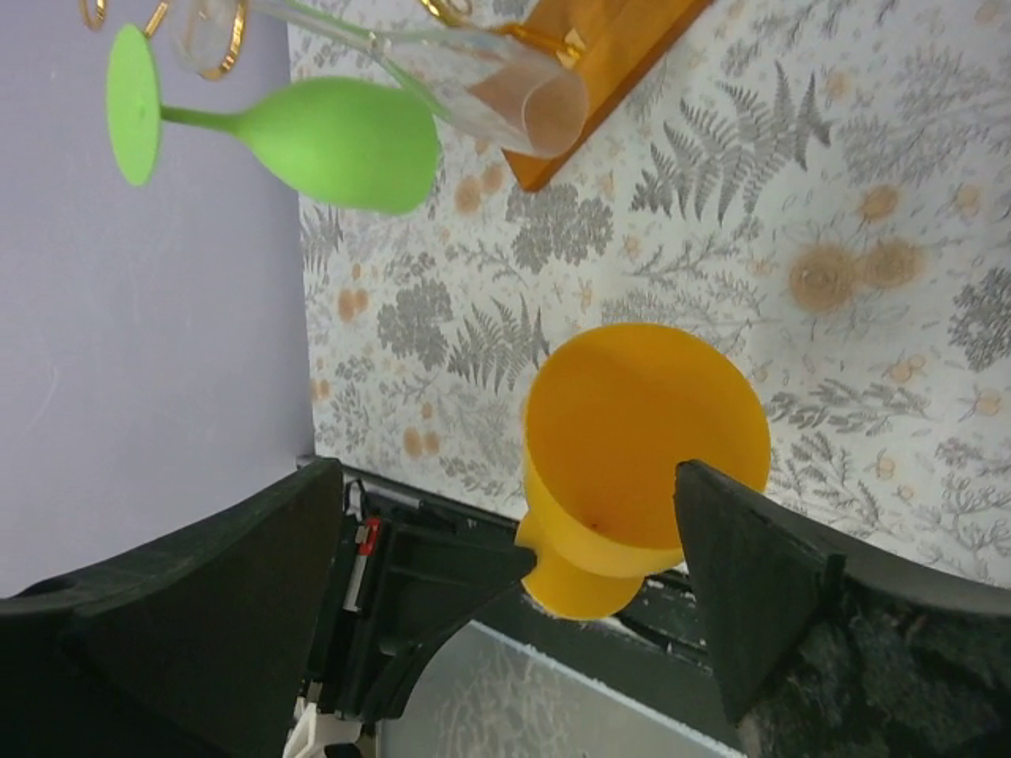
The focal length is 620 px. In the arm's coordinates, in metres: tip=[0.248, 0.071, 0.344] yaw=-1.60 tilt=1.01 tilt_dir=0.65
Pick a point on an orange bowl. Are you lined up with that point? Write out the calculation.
Orange bowl: pixel (648, 419)
Where the gripper would land if lowered vertically: (714, 408)
Offset right in the picture ≈ -0.022 m
Offset up in the picture ≈ -0.006 m
Picture right, in the arm's axes = (cos(yaw), sin(yaw)) = (cos(-1.60), sin(-1.60)) = (-0.029, -1.000)
Picture up, in the arm's axes = (-sin(yaw), cos(yaw)) = (1.000, -0.029)
Move = offset right × picture right + offset up × picture up = -0.022 × (-0.029, -1.000) + (-0.006) × (1.000, -0.029) = (-0.005, 0.022) m
Target = tip + move = (0.248, 0.071) + (-0.005, 0.022) = (0.243, 0.093) m
Distance to move = √((-0.005)² + 0.022²) = 0.023 m
Lined up (within 0.02 m)? 0.023 ≥ 0.02, so no
